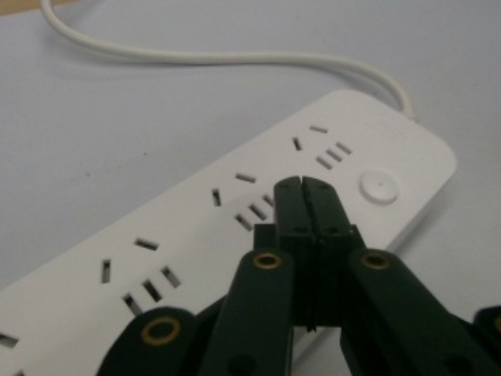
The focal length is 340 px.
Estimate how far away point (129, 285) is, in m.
0.099
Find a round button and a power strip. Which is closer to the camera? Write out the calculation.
Round button: at (378, 184), depth ~ 12.9 cm
Power strip: at (158, 262), depth ~ 10.4 cm
Comparison: 10.4 < 12.9
Closer: power strip
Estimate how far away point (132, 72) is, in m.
0.213
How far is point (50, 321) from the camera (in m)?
0.091
